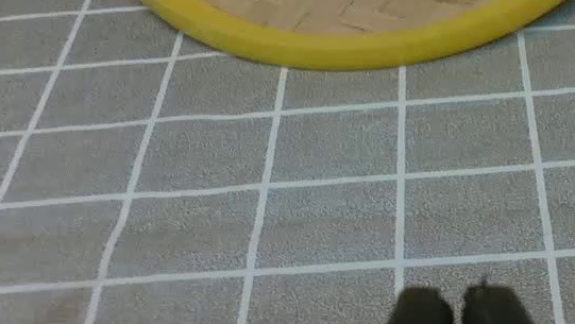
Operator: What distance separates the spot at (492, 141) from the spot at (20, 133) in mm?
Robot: 179 mm
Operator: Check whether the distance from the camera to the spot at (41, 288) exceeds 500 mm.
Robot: No
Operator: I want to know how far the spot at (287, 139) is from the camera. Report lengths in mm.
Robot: 353 mm
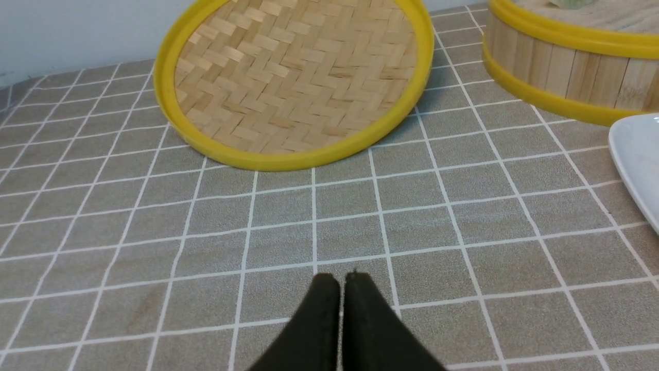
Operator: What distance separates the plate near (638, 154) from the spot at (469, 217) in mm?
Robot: 121 mm
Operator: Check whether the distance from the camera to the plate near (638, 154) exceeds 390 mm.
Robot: No
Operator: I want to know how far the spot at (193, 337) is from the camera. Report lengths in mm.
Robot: 272 mm
